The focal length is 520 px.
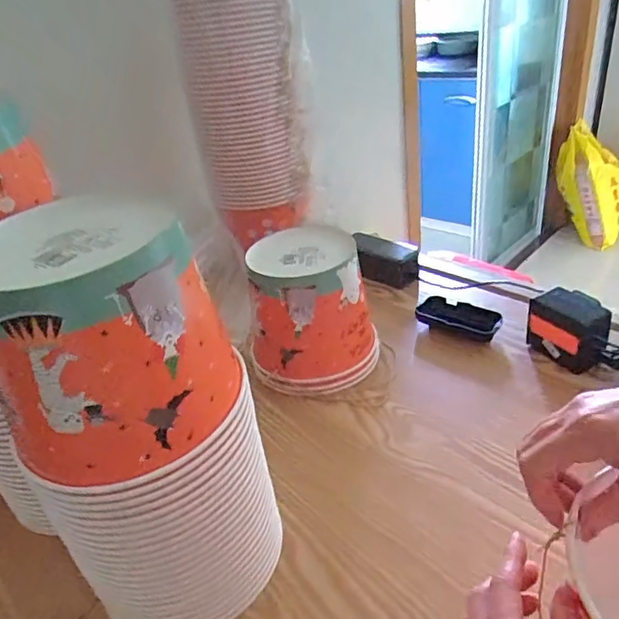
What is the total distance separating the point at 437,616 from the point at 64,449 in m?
0.303

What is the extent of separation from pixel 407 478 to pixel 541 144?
7.260ft

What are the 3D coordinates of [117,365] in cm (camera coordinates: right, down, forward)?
(-10.5, 3.1, 28.5)

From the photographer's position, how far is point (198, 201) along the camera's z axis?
84.7 centimetres

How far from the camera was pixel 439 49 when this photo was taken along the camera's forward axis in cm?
228.9

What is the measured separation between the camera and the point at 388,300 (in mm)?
776

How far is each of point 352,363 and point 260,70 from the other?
418 mm

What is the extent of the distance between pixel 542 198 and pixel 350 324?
1.945 meters

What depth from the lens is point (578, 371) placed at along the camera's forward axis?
0.602 metres

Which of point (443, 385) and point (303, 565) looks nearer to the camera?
point (303, 565)

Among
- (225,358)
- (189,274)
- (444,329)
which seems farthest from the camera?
(444,329)

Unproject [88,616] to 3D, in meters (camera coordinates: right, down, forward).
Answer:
(-0.181, 0.251, 0.427)

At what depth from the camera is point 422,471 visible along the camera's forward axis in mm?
511

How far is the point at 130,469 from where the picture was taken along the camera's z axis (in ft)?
1.024

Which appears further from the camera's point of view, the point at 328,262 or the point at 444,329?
the point at 444,329

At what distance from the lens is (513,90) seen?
1953 mm

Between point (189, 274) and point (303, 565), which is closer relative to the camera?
point (189, 274)

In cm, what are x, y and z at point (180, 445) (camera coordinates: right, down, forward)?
(-8.0, 8.4, 32.2)

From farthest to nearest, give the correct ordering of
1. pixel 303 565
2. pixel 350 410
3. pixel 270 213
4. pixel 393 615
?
1. pixel 270 213
2. pixel 350 410
3. pixel 303 565
4. pixel 393 615

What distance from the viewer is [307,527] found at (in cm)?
48.1

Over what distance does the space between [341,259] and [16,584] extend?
0.437m

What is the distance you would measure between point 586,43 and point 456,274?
2012 millimetres

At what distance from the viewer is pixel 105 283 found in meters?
0.266
